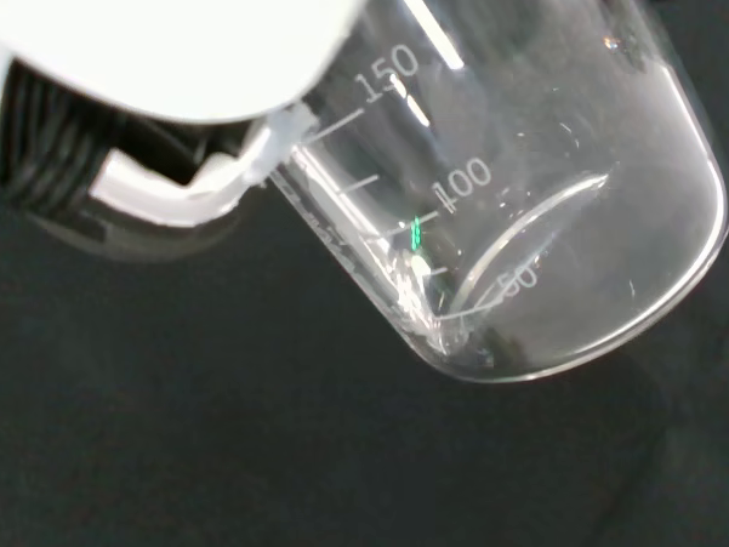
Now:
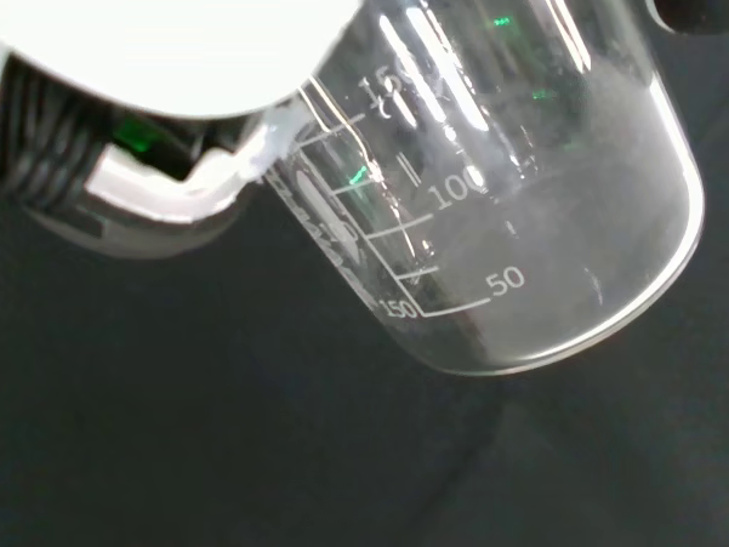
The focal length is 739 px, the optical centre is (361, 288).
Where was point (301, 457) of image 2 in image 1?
[418, 509]
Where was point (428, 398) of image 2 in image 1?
[558, 436]
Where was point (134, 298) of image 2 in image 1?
[223, 348]
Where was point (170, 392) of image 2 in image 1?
[269, 443]
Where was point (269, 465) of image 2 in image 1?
[384, 519]
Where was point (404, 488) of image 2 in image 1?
[544, 541]
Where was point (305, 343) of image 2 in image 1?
[408, 383]
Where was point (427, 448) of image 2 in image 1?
[565, 493]
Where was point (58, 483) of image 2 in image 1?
[162, 545]
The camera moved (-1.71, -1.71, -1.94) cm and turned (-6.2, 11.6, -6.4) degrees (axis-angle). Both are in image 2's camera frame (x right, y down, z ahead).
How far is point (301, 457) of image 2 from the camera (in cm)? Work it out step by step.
In image 1: (418, 509)
Lens distortion: small
Corrected for the turn = (418, 509) rotated by (6.2, -11.6, 6.4) degrees = (248, 422)
Shift in x = 248 - 301 = -53 px
Pixels from centre = 248 - 361 = -113 px
Depth = (focal length × move right - pixels from centre × move ahead) / shift = (739 × (-1.71) - (-113) × (-1.94)) / (-53) = (-1263.69 - 219.22) / (-53) = -1482.91 / (-53) = 28.0 cm
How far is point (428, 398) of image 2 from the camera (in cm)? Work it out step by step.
In image 1: (558, 436)
Lens distortion: small
Corrected for the turn = (558, 436) rotated by (6.2, -11.6, 6.4) degrees = (390, 363)
Shift in x = 390 - 428 = -38 px
Pixels from centre = 390 - 361 = 29 px
Depth = (focal length × move right - pixels from centre × move ahead) / shift = (739 × (-1.71) - 29 × (-1.94)) / (-38) = (-1263.69 - (-56.26)) / (-38) = -1207.43 / (-38) = 31.8 cm
